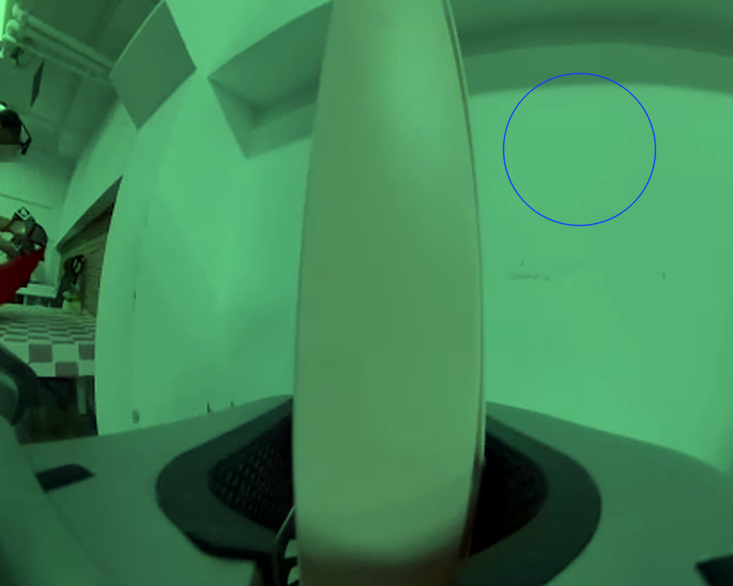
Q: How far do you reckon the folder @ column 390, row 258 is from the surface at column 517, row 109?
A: roughly 41.2 centimetres
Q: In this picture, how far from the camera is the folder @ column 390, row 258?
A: roughly 7.3 centimetres
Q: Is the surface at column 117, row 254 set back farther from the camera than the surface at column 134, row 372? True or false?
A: true
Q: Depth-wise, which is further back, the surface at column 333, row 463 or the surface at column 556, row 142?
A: the surface at column 556, row 142
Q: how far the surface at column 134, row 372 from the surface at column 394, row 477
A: roughly 55.0 centimetres
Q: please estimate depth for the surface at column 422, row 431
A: roughly 6.8 centimetres
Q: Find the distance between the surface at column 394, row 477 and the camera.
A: roughly 6.6 centimetres
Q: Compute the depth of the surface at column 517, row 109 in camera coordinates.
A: roughly 31.2 centimetres
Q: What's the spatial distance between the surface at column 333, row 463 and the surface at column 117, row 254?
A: roughly 72.9 centimetres
